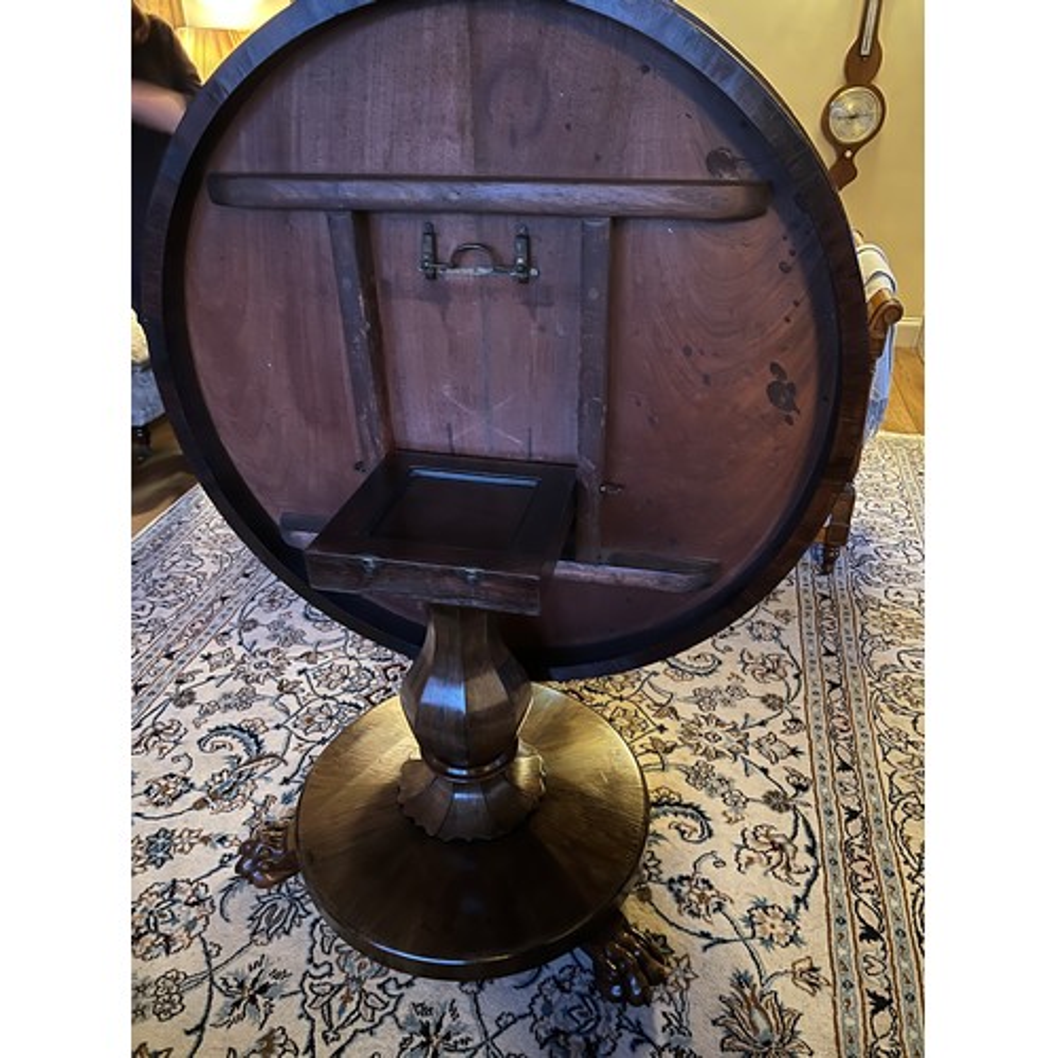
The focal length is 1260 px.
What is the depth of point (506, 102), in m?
1.678
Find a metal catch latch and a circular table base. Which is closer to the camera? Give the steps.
Metal catch latch: pixel (477, 248), depth ~ 177.2 cm
Circular table base: pixel (475, 877), depth ~ 222.2 cm
Comparison: 177.2 < 222.2
Answer: metal catch latch
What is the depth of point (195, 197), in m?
1.823
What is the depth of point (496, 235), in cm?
176.4
